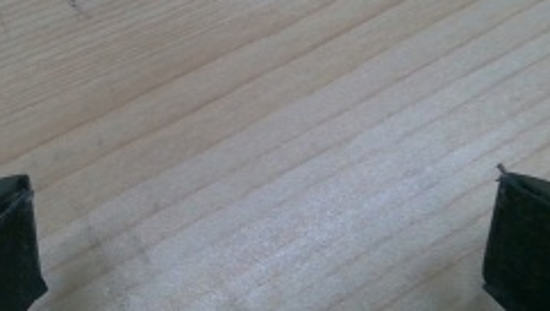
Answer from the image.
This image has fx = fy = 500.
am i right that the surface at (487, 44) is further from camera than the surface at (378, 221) Yes
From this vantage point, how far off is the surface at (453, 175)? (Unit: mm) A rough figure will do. 122
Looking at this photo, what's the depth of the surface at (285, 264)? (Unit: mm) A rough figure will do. 109
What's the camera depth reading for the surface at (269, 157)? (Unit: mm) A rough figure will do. 121
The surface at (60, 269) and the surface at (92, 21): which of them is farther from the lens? surface at (92, 21)
